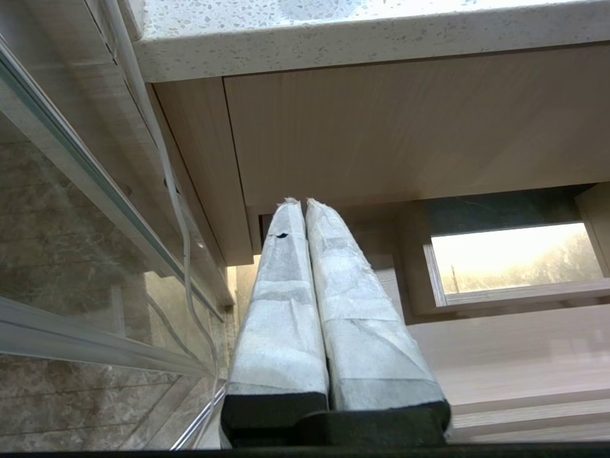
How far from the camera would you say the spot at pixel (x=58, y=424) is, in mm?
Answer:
about 798 mm
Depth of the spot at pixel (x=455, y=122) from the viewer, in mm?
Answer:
about 429 mm
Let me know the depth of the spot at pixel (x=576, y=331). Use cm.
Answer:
about 74.0 cm
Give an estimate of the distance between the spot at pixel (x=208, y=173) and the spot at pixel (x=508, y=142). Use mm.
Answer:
about 342 mm
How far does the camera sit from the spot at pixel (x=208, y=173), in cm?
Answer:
about 45.9 cm
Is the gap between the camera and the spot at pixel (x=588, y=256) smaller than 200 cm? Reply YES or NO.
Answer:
YES
